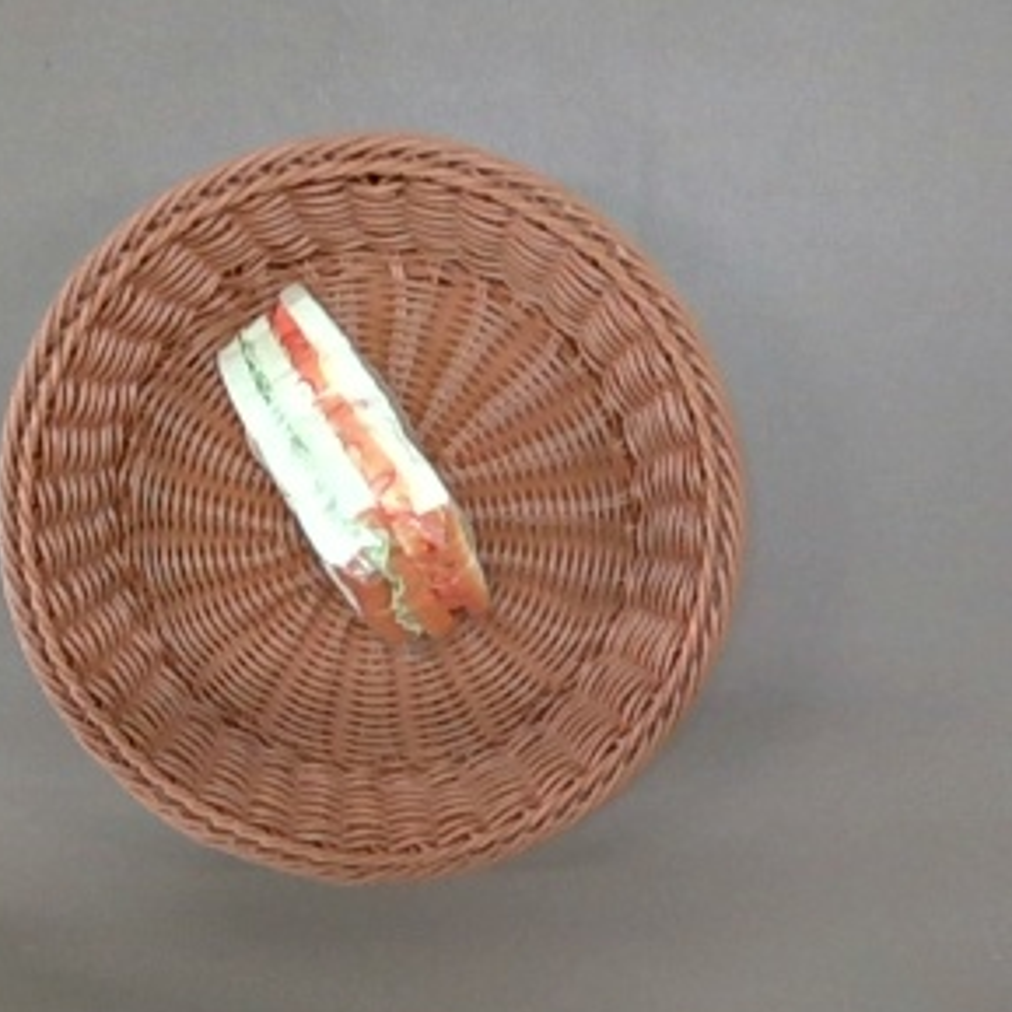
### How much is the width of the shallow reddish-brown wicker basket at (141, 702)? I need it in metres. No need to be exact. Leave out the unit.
0.29

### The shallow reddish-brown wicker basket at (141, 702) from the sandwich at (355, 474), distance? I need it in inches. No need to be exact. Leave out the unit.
6

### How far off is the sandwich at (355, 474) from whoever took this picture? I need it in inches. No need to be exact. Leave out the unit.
18

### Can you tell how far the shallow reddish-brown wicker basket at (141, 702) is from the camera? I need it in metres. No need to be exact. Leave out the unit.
0.57

